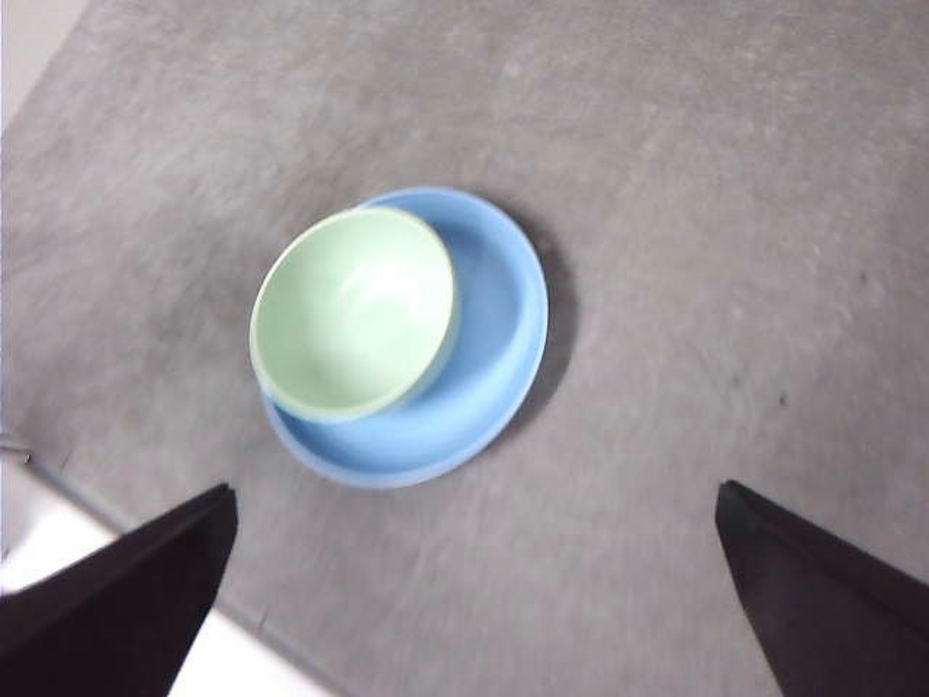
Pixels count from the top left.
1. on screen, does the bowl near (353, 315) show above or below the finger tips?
above
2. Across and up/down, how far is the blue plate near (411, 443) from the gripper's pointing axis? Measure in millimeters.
left: 40; down: 128
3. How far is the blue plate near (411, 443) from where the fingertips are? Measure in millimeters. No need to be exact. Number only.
281
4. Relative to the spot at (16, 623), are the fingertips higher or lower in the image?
higher
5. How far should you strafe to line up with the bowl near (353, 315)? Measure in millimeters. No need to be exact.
left: 82
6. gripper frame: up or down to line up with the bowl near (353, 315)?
down
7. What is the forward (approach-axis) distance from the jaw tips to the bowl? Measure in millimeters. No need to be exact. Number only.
310
